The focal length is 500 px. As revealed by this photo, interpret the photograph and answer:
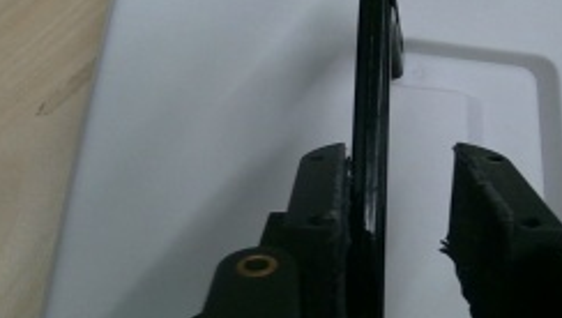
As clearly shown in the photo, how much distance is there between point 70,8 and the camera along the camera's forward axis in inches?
7.38

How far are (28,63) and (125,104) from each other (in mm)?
50

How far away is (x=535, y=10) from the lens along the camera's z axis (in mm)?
161

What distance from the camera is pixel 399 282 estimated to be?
138 millimetres

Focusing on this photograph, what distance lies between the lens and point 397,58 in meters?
0.15

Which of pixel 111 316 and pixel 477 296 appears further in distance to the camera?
pixel 111 316

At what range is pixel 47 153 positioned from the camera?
0.17 m

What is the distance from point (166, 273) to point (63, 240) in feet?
0.09

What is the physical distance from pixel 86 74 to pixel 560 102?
0.16 m

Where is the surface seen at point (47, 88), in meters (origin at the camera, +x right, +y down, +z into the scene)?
(-0.076, -0.023, 0.178)

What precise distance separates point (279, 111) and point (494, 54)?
7.4 centimetres

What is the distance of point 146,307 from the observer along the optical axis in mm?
137

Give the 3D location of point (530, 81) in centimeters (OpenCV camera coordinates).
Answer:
(8.4, -2.6, 15.8)

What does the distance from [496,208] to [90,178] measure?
4.40 inches

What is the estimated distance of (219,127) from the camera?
152 millimetres

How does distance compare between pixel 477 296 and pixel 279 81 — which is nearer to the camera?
pixel 477 296

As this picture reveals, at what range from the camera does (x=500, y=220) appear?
2.89 inches

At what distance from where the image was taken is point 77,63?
0.18 metres

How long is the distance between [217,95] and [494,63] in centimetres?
9.1

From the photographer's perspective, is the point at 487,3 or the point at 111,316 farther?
the point at 487,3

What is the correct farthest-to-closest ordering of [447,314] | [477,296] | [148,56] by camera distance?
[148,56] > [447,314] > [477,296]

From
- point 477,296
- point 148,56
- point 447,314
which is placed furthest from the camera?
point 148,56

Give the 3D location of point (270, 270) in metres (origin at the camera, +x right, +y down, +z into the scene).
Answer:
(-0.001, 0.016, 0.071)
